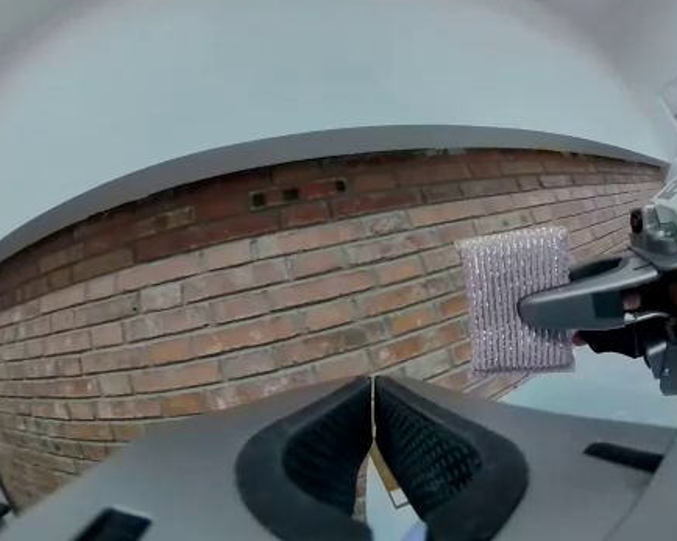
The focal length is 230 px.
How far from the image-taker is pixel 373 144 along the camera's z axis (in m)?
0.521

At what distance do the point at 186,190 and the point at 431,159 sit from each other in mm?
681

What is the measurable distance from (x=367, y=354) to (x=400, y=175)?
468 millimetres

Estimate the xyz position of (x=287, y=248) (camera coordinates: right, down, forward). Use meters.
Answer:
(-0.115, -0.049, 0.529)

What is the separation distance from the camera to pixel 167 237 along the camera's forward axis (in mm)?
515

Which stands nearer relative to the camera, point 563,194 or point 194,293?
point 194,293

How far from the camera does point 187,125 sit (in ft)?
1.366

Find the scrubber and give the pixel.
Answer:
(515, 300)

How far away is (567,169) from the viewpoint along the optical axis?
695 millimetres

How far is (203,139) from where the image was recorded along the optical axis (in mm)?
414

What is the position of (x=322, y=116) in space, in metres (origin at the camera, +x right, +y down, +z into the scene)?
(-0.041, -0.323, 0.441)

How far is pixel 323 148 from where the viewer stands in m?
0.507

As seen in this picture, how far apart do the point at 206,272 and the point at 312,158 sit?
38.3 centimetres

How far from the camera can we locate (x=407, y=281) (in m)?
0.531

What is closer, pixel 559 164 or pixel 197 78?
pixel 197 78

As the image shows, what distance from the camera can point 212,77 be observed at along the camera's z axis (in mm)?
439

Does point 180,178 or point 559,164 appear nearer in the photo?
point 180,178

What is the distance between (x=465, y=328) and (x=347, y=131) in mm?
531
